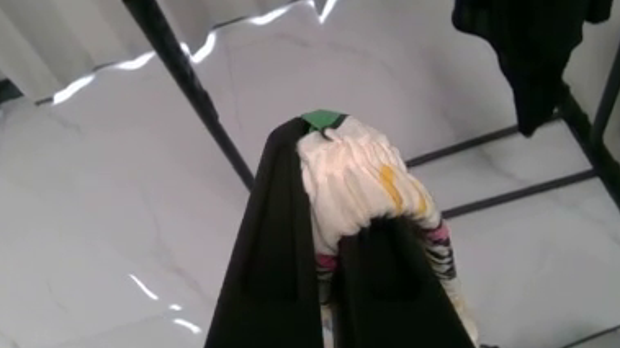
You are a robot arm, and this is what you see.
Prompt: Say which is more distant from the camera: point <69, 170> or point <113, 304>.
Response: Point <69, 170> is further away.

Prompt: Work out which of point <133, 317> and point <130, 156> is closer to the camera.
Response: Closer: point <133, 317>

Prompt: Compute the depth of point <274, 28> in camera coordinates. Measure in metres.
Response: About 1.65m.

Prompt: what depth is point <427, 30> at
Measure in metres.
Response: Roughly 1.53m.

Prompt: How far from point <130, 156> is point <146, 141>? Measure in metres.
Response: Somewhere around 0.06m.

